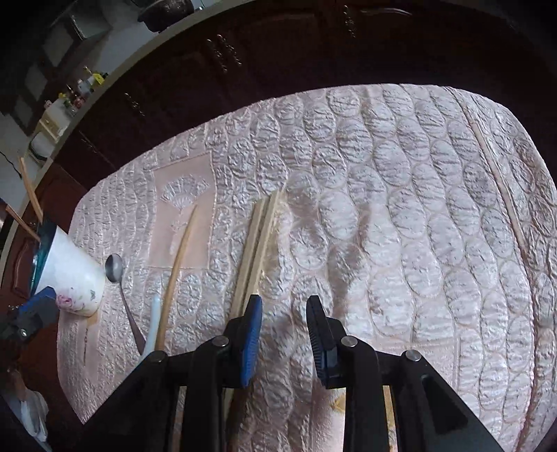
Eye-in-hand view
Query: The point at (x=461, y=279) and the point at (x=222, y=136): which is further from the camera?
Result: the point at (x=222, y=136)
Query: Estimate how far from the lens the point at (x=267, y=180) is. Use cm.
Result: 20.0 centimetres
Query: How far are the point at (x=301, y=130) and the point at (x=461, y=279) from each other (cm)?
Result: 19.1 centimetres
